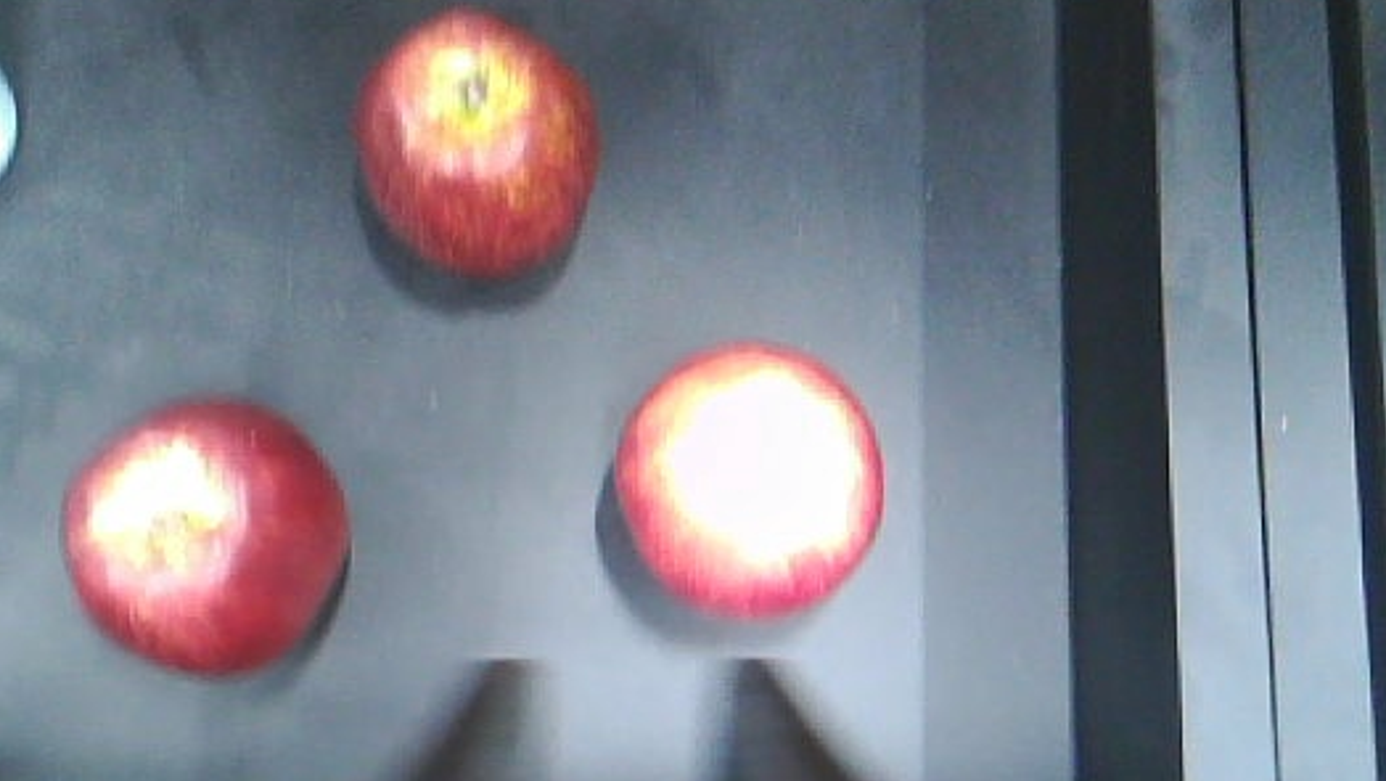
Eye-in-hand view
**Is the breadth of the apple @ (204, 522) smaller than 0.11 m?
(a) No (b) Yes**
(b)

